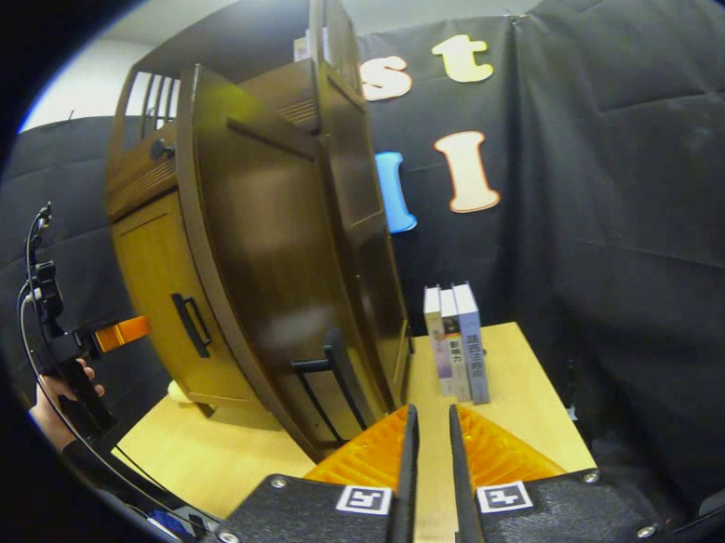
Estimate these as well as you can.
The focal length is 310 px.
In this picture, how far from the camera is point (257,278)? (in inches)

6.3

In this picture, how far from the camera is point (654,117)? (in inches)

12.0

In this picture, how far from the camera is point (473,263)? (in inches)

37.3

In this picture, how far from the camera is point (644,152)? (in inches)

14.5

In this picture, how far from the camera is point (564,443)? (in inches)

13.0

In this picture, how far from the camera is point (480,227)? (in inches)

35.7

